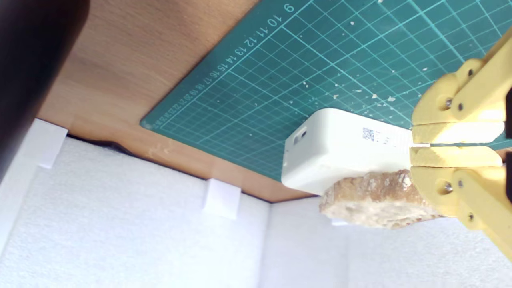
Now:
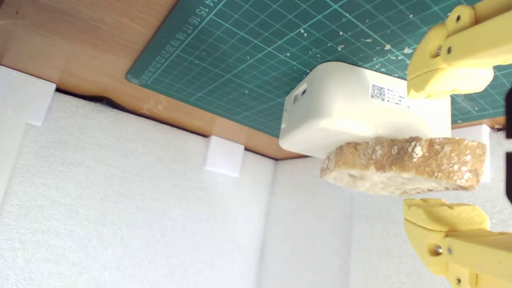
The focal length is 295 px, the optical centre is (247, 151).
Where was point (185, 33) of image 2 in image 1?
[204, 84]
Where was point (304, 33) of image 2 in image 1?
[305, 85]
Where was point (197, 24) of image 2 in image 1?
[215, 77]
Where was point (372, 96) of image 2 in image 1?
[363, 137]
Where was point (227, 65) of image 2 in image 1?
[236, 112]
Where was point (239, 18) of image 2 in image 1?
[253, 73]
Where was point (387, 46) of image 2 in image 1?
[374, 95]
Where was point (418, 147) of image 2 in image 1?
[407, 178]
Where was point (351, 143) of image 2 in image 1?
[348, 178]
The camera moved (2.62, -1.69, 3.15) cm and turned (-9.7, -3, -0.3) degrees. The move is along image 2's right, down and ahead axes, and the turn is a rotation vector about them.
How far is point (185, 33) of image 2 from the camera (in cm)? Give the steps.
Match in image 1: (204, 84)
Lens distortion: small
Corrected for the turn = (204, 84) rotated by (9.7, 3, 0.3) degrees = (218, 29)
Parallax in x = 218 - 185 = 33 px
Pixels from centre = 218 - 247 = -29 px
Depth = (focal length × move right - pixels from centre × move ahead) / parallax = (295 × 2.62 - (-29) × 3.15) / 33 = (772.9 - (-91.35)) / 33 = 864.25 / 33 = 26.2 cm
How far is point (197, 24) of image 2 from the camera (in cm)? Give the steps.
Match in image 1: (215, 77)
Lens distortion: small
Corrected for the turn = (215, 77) rotated by (9.7, 3, 0.3) degrees = (230, 21)
Parallax in x = 230 - 197 = 33 px
Pixels from centre = 230 - 247 = -17 px
Depth = (focal length × move right - pixels from centre × move ahead) / parallax = (295 × 2.62 - (-17) × 3.15) / 33 = (772.9 - (-53.55)) / 33 = 826.45 / 33 = 25.0 cm
